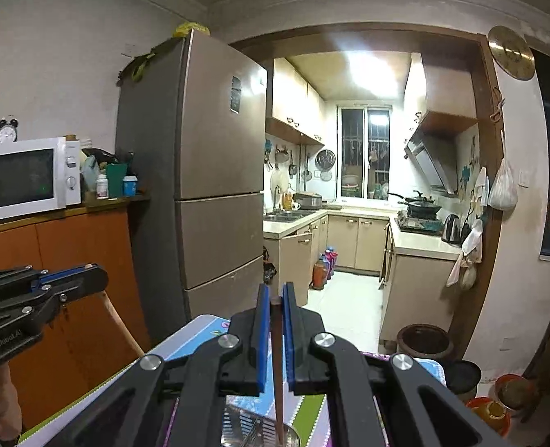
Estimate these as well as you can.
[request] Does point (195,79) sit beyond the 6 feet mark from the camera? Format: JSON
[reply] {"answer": false}
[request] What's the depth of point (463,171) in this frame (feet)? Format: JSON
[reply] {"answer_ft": 5}
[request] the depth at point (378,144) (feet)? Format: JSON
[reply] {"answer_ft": 11}
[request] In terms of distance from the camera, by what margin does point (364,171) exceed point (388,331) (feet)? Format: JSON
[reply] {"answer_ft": 6}
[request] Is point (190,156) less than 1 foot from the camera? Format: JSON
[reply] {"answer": false}
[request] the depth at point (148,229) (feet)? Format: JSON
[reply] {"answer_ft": 3}
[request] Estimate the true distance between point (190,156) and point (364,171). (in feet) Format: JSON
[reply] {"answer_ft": 10}
